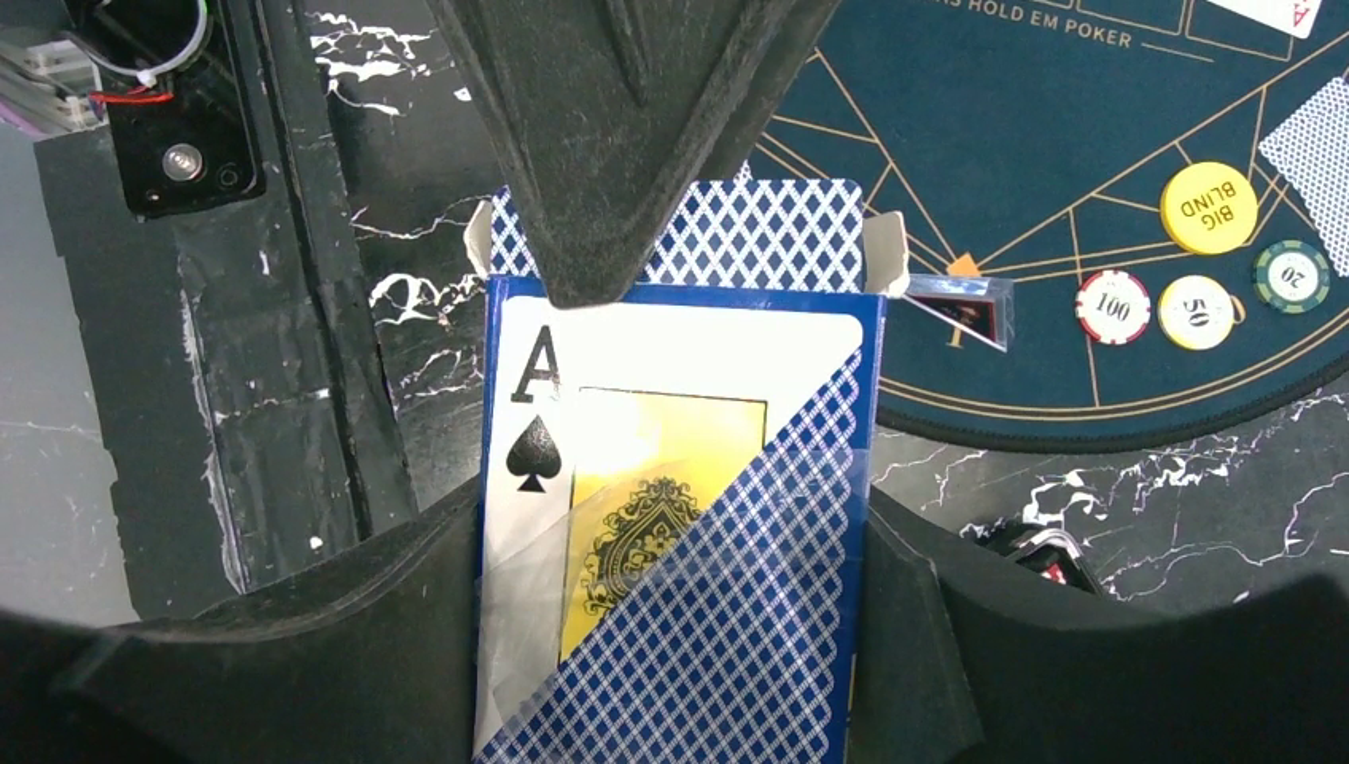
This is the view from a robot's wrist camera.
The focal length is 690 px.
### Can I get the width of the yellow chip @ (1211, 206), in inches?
2.0 inches

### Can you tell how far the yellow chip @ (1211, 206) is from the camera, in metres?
0.371 metres

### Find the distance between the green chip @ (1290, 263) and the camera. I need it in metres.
0.371 metres

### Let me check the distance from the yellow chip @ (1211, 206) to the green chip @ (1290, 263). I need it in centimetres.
5.4 centimetres

